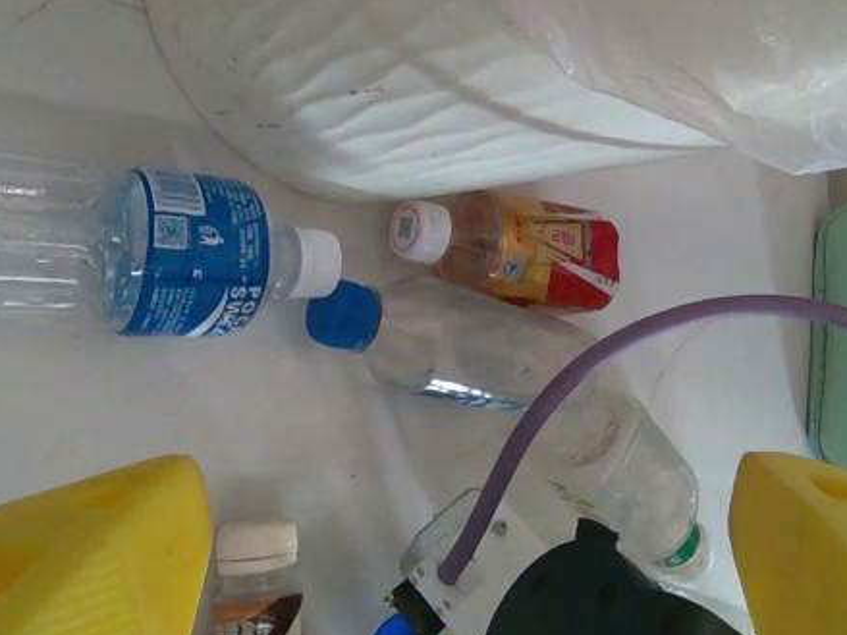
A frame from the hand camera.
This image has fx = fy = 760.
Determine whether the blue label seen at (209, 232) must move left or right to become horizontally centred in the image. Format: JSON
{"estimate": "right"}
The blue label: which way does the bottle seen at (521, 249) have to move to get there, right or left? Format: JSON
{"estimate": "left"}
